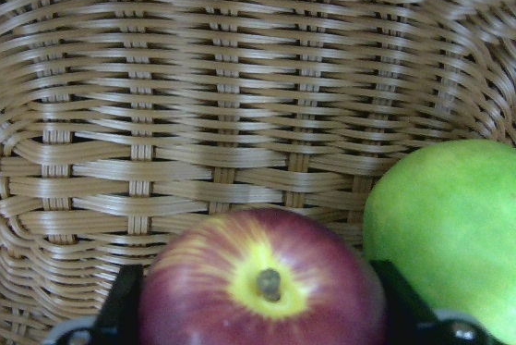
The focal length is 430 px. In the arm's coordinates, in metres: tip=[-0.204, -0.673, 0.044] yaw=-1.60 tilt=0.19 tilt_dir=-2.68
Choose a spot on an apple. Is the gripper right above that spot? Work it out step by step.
Apple: pixel (262, 276)
Spot straight below the gripper: (241, 231)
Offset right in the picture ≈ -0.002 m
Offset up in the picture ≈ 0.023 m, ignoring height (the point only appears below the landing spot because of the viewpoint)
Picture right, in the arm's axes = (cos(yaw), sin(yaw)) = (cos(-1.60), sin(-1.60)) = (-0.029, -1.000)
Picture up, in the arm's axes = (-sin(yaw), cos(yaw)) = (1.000, -0.029)
Move = offset right × picture right + offset up × picture up = -0.002 × (-0.029, -1.000) + 0.023 × (1.000, -0.029) = (0.023, 0.001) m
New position = tip + move = (-0.204, -0.673) + (0.023, 0.001) = (-0.181, -0.672) m
Length of the move = √(0.023² + 0.001²) = 0.023 m
Lined up (within 0.02 m)? 0.023 ≥ 0.02, so no
